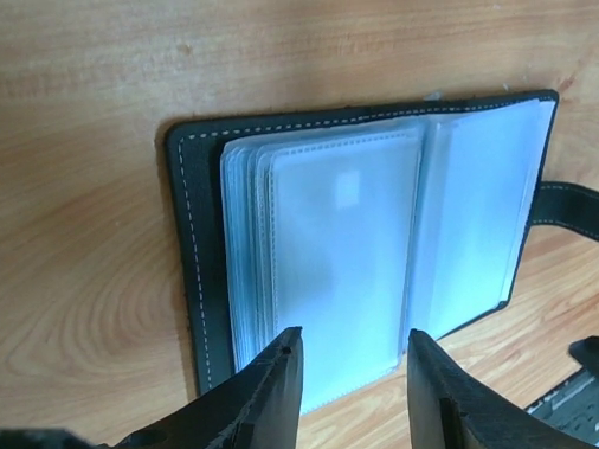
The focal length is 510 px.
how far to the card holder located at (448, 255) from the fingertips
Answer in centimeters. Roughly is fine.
~6 centimeters
